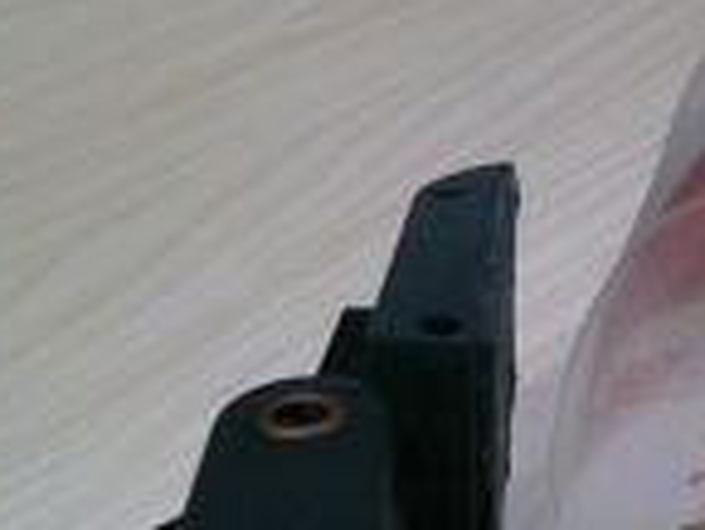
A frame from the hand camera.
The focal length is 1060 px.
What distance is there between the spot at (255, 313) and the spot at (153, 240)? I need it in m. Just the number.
0.042

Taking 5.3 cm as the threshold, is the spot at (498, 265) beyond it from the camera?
Yes.

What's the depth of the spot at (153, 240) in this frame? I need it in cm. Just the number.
33.6

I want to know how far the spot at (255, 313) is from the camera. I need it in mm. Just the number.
316

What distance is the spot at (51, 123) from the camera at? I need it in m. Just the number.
0.372

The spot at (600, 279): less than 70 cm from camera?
Yes.

